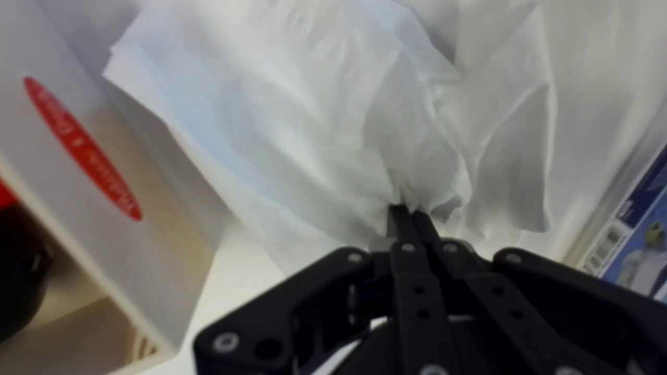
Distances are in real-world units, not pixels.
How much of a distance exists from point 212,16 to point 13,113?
0.070 m

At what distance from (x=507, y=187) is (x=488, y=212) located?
0.044 feet

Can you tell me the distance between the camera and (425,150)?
15.6cm

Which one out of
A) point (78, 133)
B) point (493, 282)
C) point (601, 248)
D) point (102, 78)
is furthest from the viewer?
point (601, 248)

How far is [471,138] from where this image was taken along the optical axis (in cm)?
15.9

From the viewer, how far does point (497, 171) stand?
16.2cm

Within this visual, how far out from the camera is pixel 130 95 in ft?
0.499

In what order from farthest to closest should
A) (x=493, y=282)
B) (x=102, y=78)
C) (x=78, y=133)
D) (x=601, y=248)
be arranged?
(x=601, y=248) → (x=102, y=78) → (x=78, y=133) → (x=493, y=282)

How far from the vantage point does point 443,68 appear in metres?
0.154

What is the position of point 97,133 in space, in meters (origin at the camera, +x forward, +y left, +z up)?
(0.135, 0.085, 0.020)

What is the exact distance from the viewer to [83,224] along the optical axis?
11.0 cm

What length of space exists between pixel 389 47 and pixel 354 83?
0.063ft

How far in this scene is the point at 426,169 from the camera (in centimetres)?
15.7

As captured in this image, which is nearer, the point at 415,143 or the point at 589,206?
the point at 415,143

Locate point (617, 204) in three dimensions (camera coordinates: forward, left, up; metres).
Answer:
(0.178, -0.131, -0.007)

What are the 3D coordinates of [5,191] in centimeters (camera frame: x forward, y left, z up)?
(12.4, 10.7, -0.1)

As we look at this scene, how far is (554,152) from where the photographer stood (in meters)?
0.176

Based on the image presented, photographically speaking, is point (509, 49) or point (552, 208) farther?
point (552, 208)

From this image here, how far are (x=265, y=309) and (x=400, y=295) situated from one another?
0.034m

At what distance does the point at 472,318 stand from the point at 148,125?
14.0 centimetres

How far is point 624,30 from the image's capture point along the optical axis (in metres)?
0.156

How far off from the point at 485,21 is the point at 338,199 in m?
0.091

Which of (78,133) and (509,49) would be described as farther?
(509,49)
